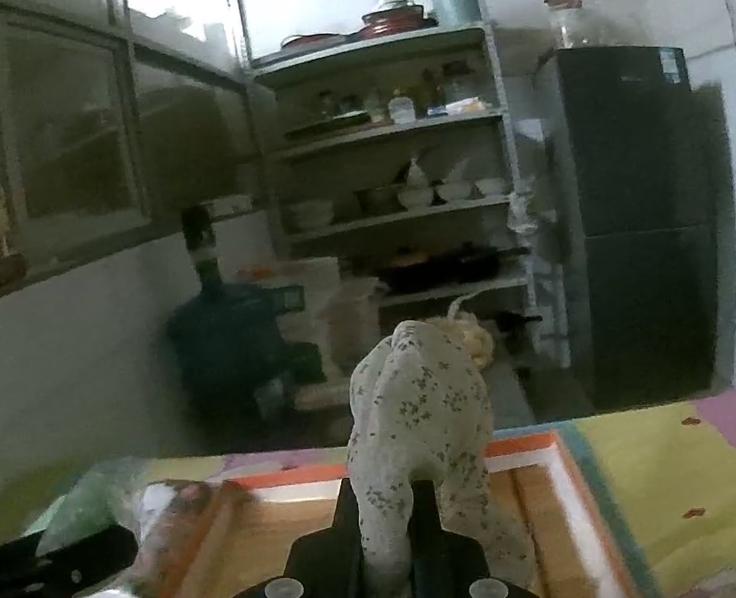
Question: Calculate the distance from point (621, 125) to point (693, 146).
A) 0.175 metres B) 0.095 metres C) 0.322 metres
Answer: C

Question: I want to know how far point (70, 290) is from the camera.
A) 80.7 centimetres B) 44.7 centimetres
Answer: A

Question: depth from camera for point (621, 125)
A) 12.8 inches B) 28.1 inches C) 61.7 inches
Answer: C

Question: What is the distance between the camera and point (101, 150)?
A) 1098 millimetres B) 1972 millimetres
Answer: A

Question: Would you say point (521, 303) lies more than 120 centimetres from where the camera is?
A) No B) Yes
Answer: B

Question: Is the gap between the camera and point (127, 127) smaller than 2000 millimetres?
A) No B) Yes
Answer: B

